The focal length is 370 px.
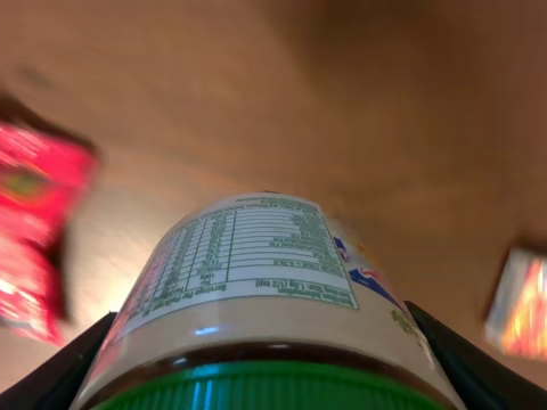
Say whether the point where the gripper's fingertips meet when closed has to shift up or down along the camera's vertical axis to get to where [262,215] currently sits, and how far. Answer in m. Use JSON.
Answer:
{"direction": "up", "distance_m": 0.032}

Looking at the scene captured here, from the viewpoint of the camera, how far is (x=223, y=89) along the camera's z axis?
0.893 ft

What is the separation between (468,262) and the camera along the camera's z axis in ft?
1.064

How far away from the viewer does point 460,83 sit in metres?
0.293

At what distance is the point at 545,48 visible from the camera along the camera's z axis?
0.295 meters

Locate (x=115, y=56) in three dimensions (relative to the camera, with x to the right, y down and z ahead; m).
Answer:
(-0.114, -0.107, 0.259)

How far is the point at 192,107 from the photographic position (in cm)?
27.2

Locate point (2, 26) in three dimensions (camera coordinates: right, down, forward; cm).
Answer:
(-19.0, -12.6, 24.6)

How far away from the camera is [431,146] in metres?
0.300

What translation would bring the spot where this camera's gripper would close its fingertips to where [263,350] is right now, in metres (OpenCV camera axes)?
(0.004, -0.014, -0.042)

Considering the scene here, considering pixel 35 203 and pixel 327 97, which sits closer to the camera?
pixel 35 203

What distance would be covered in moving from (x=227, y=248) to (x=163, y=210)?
0.224 m

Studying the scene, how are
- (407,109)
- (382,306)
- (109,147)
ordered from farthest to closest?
(407,109) > (109,147) > (382,306)

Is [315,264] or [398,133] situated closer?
[315,264]

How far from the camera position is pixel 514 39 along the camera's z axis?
29.1 centimetres

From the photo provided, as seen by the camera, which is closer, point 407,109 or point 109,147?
point 109,147

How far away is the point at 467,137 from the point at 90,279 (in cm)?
32.2

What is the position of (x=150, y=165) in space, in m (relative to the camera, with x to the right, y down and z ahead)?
(-0.093, -0.030, 0.277)

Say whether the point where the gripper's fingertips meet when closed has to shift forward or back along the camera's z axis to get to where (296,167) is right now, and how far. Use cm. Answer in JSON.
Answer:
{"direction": "forward", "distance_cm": 19.6}

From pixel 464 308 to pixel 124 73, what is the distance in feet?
1.113

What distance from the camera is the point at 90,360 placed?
0.065 metres

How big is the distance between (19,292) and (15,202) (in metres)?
0.066

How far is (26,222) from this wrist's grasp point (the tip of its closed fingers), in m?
0.215

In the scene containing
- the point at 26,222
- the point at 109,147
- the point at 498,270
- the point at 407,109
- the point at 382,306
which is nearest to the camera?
the point at 382,306

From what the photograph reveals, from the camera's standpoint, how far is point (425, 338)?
7.1 centimetres

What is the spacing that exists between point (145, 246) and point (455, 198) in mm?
254

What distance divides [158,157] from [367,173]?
0.163 m
